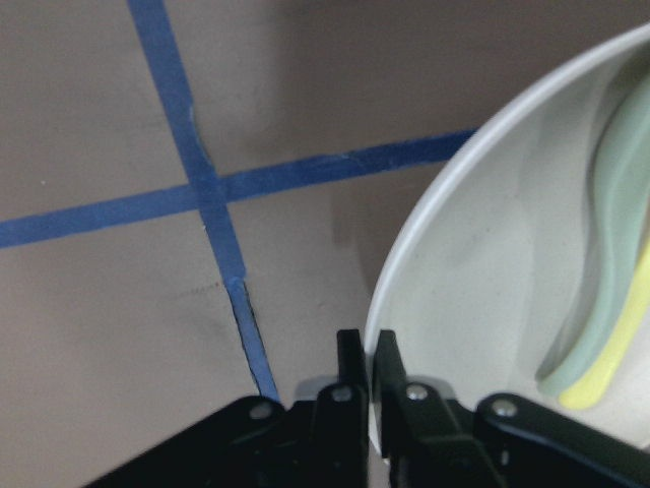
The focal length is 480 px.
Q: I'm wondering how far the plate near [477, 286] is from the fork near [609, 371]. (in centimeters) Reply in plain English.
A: It's about 7.6 cm.
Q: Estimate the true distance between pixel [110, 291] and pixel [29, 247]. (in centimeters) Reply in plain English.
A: Estimated: 3.1 cm.
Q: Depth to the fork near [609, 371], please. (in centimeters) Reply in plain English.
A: It's about 19.1 cm away.
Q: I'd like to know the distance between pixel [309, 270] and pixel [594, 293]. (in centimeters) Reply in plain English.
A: The distance is about 10.5 cm.
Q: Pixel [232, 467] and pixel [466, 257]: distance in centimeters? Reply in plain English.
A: roughly 9.7 cm
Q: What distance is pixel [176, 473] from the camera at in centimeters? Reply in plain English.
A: Roughly 8.6 cm.
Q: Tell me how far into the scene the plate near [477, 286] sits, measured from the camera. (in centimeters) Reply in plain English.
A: 16.5 cm.
